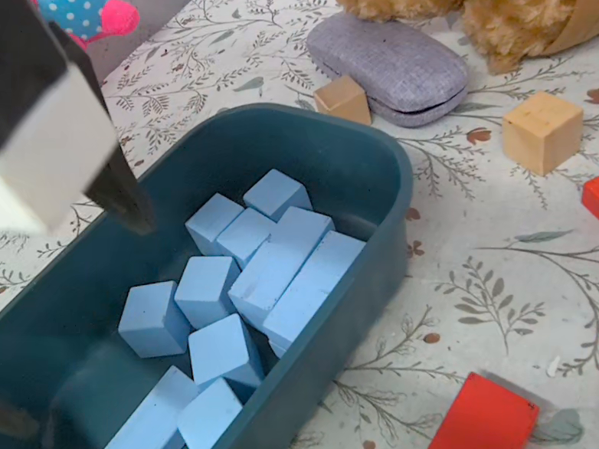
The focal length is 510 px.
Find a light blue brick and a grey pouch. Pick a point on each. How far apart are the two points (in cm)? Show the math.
Light blue brick: at (152, 324), depth ≈ 29.1 cm
Grey pouch: at (402, 66), depth ≈ 35.3 cm
Offset across the image ≈ 22.1 cm
Depth offset = 35.3 − 29.1 = 6.2 cm
Total distance = √(offset across the image² + depth offset²) = √(22.1² + 6.2²) = 23.0 cm
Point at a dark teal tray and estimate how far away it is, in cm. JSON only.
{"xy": [50, 356], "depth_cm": 30.5}
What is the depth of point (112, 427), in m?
0.29
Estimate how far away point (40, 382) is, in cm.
30.2
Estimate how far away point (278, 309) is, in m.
0.25
